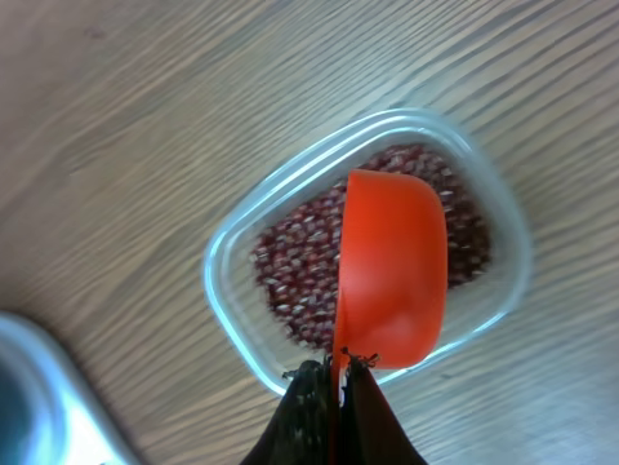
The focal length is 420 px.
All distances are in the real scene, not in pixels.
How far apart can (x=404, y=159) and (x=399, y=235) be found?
0.424 ft

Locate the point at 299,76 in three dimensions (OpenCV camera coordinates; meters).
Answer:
(-0.006, -0.100, 0.269)

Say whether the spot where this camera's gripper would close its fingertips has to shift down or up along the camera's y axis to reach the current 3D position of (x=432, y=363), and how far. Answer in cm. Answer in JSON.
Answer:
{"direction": "down", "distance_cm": 5.3}

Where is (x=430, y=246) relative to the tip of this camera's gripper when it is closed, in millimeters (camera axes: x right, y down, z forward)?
(24, -31, 13)

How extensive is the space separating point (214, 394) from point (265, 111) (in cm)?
21.3

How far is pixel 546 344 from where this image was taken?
0.25 metres

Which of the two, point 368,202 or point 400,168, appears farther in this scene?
point 400,168

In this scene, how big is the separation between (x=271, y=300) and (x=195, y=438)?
0.16m

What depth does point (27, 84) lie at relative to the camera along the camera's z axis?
32.7cm

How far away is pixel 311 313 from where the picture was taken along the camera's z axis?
0.25 m

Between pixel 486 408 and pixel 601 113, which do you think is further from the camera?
pixel 486 408

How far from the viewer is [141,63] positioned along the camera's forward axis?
29.9 centimetres

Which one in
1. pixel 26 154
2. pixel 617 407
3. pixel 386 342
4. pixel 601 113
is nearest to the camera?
pixel 386 342

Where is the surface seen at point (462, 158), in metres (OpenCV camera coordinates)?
(0.072, -0.035, 0.190)

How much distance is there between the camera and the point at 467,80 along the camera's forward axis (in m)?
0.24

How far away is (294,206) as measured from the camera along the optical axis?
0.797 ft

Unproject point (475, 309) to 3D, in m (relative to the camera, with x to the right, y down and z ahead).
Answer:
(0.102, 0.047, 0.249)

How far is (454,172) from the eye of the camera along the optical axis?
217 millimetres

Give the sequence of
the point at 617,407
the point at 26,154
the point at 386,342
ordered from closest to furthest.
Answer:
the point at 386,342 < the point at 617,407 < the point at 26,154

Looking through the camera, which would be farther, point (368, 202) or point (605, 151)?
point (605, 151)

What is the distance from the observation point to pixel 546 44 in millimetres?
226

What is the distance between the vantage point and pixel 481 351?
0.865ft

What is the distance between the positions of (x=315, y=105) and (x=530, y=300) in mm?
183

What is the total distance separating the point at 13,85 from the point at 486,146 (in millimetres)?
345

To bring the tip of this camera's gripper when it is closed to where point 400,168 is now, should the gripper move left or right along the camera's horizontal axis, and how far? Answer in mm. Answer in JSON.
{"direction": "right", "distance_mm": 42}

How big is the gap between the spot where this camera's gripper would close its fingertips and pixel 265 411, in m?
0.25

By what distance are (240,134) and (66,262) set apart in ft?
0.59
